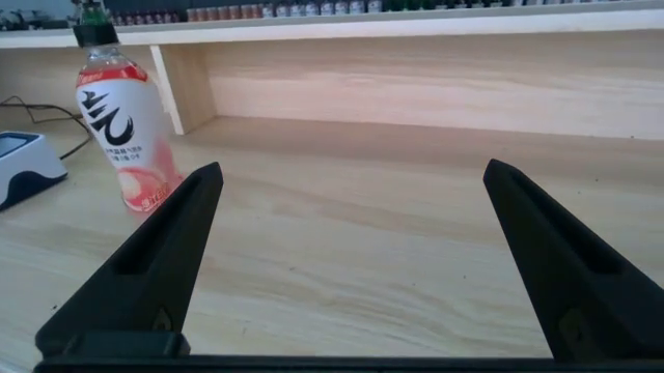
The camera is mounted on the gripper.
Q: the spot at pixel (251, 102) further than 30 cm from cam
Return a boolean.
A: true
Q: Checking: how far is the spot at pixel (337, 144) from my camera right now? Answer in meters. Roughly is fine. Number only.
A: 0.49
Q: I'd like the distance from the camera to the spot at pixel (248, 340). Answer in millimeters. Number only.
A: 235
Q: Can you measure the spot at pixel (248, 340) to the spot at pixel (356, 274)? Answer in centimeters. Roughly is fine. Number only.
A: 10
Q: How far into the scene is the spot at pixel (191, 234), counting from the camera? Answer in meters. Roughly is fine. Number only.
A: 0.09
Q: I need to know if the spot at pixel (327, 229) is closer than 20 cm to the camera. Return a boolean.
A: false
